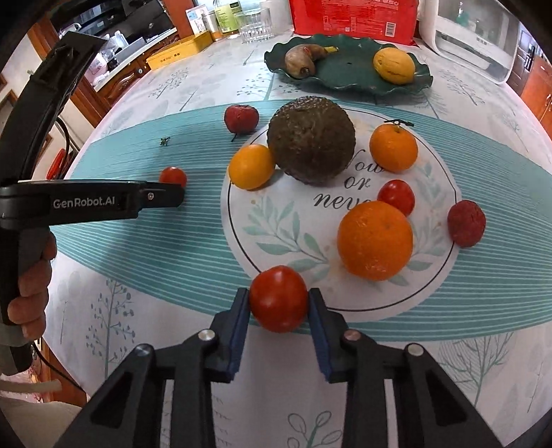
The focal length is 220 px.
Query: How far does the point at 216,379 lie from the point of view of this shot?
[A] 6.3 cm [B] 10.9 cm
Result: A
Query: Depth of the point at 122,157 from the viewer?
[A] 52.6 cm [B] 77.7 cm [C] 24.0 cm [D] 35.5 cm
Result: C
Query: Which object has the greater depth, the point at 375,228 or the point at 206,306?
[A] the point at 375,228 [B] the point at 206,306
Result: B
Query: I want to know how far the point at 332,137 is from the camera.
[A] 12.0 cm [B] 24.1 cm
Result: A
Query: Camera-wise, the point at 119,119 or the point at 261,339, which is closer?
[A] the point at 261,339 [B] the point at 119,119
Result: A
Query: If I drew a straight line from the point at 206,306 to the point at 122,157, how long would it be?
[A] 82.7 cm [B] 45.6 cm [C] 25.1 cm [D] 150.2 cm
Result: C
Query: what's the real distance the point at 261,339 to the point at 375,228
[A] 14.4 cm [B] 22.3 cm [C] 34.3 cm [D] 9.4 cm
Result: D
